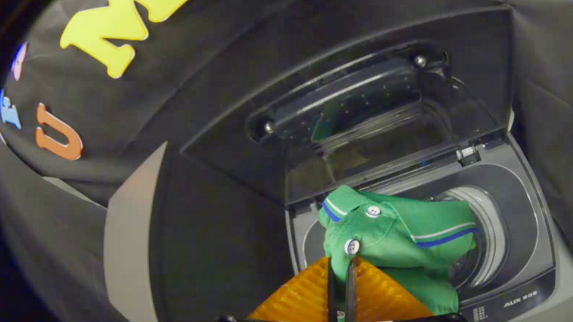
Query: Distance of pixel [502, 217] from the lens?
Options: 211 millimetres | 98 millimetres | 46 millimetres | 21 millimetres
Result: 211 millimetres
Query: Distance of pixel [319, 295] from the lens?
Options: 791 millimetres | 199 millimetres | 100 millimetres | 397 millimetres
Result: 100 millimetres
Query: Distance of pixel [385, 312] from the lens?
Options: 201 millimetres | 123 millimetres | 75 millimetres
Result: 75 millimetres
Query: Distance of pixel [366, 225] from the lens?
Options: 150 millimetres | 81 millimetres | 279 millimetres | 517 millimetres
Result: 150 millimetres
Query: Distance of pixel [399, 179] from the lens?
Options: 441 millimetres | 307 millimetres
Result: 307 millimetres
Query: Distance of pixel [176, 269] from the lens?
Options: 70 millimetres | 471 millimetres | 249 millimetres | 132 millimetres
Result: 249 millimetres
